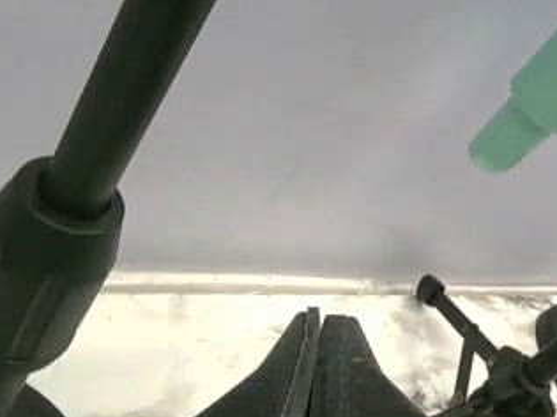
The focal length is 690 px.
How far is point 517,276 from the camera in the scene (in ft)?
1.65

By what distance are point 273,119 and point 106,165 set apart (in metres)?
0.19

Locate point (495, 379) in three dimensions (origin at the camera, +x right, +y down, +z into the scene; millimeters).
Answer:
(100, 78, 306)

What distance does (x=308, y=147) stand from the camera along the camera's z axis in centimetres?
30.9

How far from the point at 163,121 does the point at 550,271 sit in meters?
0.37

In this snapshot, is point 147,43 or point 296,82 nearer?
point 147,43

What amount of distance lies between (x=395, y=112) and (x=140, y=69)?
22.8cm

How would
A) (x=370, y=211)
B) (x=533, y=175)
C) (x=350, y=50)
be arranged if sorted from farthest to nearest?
(x=533, y=175) > (x=370, y=211) > (x=350, y=50)

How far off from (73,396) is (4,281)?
16.6cm

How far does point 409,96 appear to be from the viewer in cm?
30.6

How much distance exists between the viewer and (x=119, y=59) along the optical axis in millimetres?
96

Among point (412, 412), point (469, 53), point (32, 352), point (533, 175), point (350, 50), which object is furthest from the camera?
point (533, 175)

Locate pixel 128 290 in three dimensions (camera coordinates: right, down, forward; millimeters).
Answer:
(-66, 37, 315)

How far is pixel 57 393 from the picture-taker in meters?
0.27

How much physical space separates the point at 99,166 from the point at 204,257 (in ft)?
0.78

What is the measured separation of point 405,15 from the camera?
0.879 feet

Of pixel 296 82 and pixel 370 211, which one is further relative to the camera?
pixel 370 211

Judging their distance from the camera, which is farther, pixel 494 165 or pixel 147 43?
pixel 494 165

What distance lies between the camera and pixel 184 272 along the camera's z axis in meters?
0.34

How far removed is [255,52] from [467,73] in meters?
0.11

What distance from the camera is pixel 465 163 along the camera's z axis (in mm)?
365

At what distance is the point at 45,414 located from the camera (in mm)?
238

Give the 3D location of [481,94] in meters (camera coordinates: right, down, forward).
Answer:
(0.097, -0.054, 0.323)
